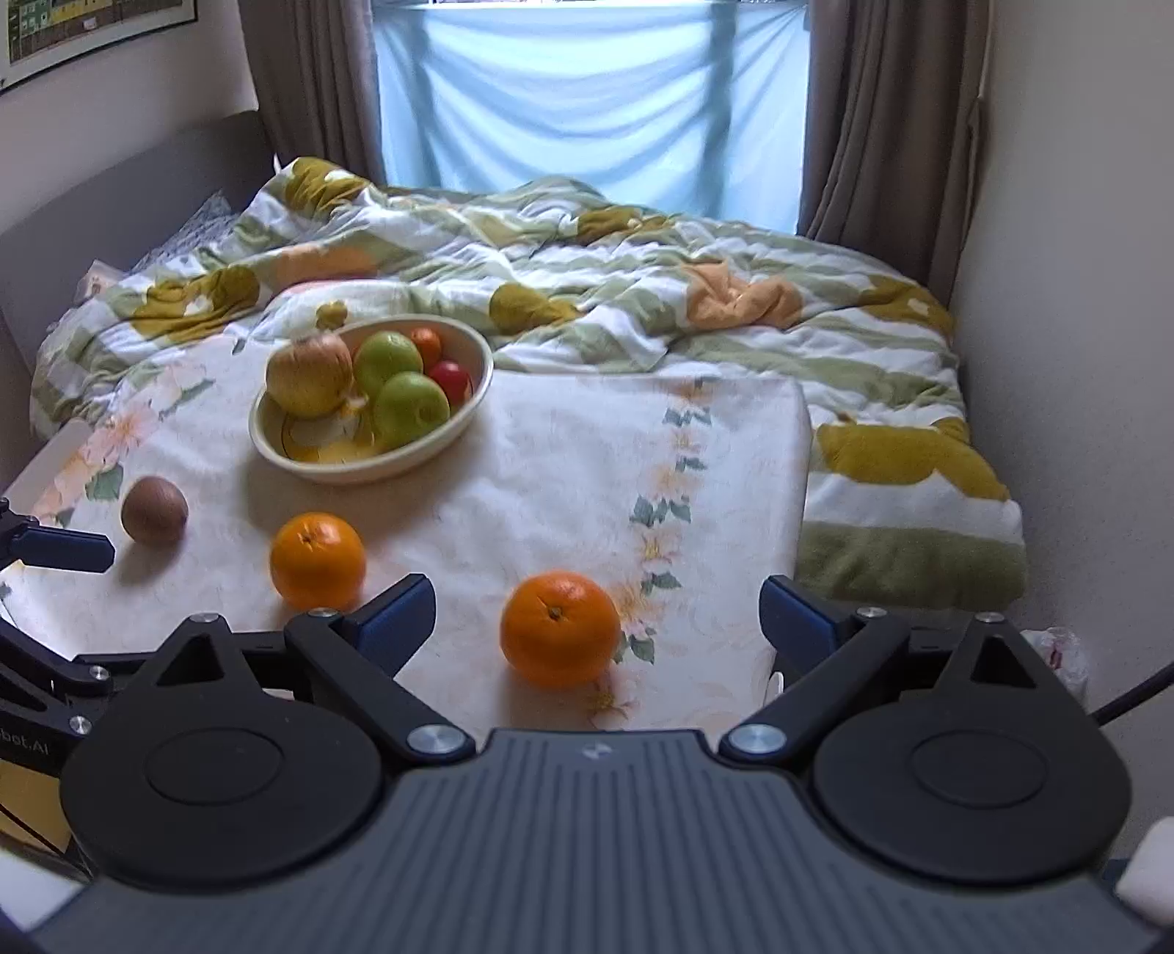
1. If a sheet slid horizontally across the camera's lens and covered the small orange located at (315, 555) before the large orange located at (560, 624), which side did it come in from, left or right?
Left
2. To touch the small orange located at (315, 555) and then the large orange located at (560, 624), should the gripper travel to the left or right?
Right
